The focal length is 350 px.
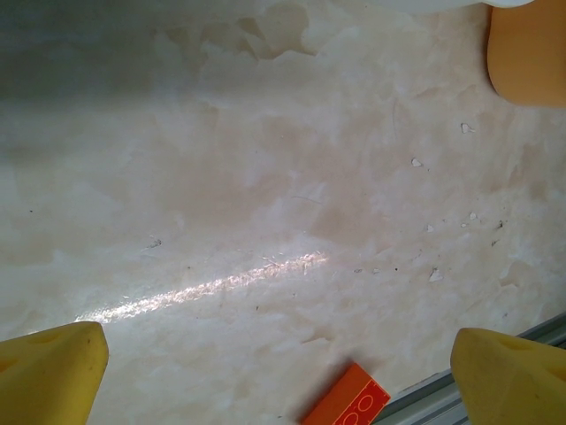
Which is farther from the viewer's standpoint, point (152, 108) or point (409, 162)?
point (409, 162)

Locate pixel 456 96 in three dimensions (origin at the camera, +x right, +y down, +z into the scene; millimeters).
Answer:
(127, -84, 244)

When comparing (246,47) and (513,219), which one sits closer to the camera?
(246,47)

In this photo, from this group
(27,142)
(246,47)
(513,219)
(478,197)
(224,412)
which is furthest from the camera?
(513,219)

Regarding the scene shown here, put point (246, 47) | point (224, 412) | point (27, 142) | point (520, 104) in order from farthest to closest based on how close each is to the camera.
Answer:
point (520, 104), point (224, 412), point (246, 47), point (27, 142)

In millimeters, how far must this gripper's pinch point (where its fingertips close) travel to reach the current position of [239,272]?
114

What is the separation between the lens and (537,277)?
346mm

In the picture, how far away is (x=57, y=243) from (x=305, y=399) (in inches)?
7.66

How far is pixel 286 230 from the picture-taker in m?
0.212

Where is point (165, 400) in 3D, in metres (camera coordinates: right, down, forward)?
(-0.066, 0.109, 0.204)

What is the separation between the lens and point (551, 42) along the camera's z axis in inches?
7.79

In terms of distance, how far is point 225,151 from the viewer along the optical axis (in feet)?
0.607

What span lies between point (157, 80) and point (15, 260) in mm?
105

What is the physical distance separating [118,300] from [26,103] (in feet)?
0.330

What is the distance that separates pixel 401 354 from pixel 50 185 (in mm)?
273

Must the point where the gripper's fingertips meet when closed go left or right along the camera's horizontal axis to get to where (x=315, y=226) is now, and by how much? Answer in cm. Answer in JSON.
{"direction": "right", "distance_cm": 2.3}

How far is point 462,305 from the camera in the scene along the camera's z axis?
30.4 cm

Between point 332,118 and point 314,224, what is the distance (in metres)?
0.065

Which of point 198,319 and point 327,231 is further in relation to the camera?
point 327,231

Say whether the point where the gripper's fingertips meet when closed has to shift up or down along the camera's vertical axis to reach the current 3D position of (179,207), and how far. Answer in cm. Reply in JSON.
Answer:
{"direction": "up", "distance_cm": 3.8}

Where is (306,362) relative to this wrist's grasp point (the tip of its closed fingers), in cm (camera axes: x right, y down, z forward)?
(2.0, 6.9, 14.9)

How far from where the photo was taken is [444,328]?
30.1cm

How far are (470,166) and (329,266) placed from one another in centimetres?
13.9

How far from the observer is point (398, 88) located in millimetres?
222

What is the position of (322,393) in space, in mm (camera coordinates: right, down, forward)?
(34, 132, 257)

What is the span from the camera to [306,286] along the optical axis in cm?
22.8

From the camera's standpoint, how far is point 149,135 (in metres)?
0.167
